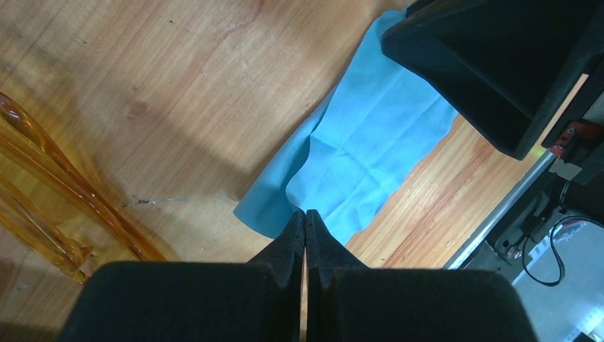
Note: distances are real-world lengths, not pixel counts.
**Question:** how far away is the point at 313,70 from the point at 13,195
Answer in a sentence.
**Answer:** The actual distance between the point at 13,195 and the point at 313,70 is close to 133 mm.

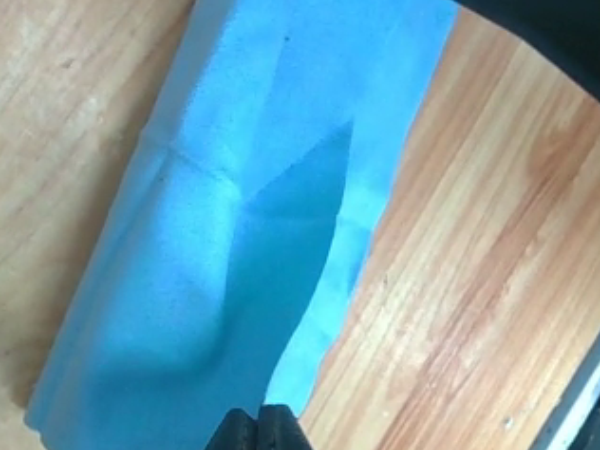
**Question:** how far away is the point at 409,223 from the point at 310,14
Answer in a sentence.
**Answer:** The actual distance between the point at 310,14 and the point at 409,223 is close to 64 mm.

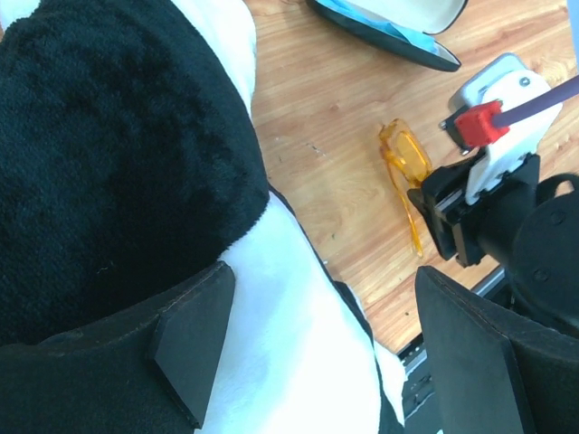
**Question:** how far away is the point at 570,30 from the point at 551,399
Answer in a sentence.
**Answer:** The actual distance between the point at 551,399 and the point at 570,30 is close to 634 mm.

